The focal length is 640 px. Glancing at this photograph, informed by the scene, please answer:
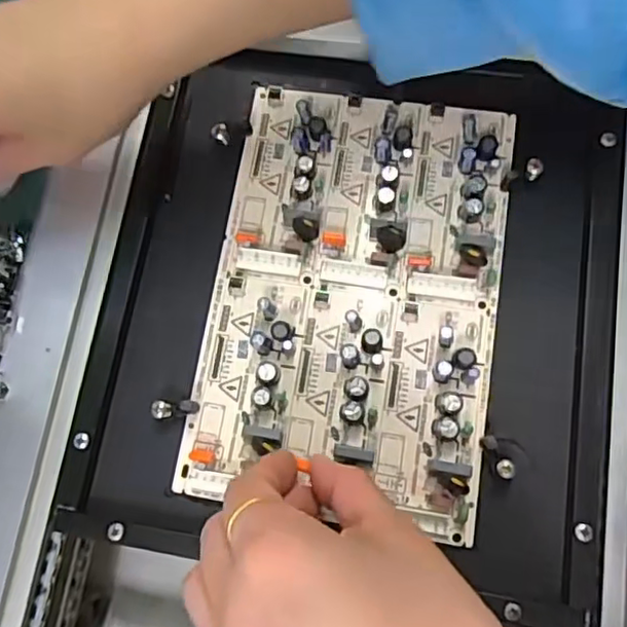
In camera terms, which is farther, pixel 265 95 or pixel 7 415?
pixel 265 95

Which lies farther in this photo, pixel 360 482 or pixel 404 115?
pixel 404 115

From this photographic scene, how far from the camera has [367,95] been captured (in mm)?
332

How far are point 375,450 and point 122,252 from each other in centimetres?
15.8

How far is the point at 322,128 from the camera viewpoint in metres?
0.32

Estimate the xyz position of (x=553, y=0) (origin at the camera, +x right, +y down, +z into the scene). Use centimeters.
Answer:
(8.4, -10.9, 22.1)

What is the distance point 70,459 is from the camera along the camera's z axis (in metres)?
0.29

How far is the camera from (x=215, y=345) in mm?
310

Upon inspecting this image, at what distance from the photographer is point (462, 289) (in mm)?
305

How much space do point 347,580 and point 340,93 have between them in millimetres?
242

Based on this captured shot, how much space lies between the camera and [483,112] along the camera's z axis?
32.7 cm

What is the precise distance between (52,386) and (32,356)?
0.061 ft

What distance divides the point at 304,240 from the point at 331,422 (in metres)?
0.09

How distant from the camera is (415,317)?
30.6 cm

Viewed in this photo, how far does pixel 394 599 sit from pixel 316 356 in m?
0.13

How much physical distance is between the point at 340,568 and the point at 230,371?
5.35 inches

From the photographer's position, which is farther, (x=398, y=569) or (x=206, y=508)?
(x=206, y=508)

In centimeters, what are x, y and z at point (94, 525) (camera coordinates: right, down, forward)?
(-9.9, 9.5, 28.9)

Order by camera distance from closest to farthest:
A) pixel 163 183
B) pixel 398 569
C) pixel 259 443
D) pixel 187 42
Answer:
1. pixel 398 569
2. pixel 187 42
3. pixel 259 443
4. pixel 163 183

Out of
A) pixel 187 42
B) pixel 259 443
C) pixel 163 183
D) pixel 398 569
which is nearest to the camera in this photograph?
pixel 398 569

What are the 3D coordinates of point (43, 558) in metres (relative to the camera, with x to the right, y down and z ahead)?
(-0.124, 0.113, 0.297)

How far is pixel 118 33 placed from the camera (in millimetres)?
235

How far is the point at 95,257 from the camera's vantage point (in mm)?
315
